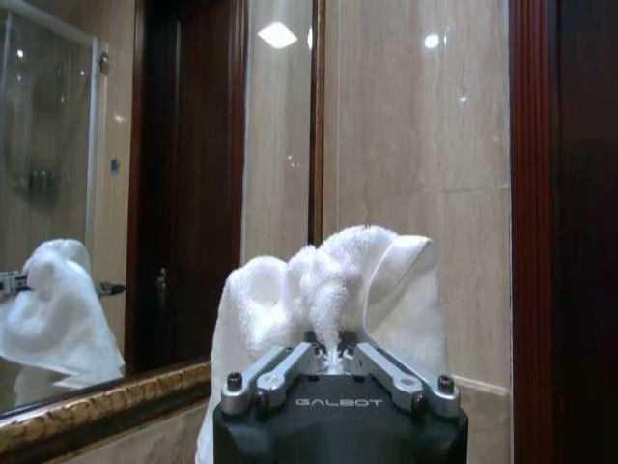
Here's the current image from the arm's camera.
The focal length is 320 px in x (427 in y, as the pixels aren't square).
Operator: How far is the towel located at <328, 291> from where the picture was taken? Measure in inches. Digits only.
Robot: 7.3
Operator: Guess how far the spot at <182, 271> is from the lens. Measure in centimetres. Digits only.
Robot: 134.8
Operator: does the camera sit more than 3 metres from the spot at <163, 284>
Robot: no
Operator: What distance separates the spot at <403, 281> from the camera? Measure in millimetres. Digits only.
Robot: 199
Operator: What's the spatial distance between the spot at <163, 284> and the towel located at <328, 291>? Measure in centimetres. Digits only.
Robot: 142.3
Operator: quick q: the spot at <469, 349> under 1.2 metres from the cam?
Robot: yes
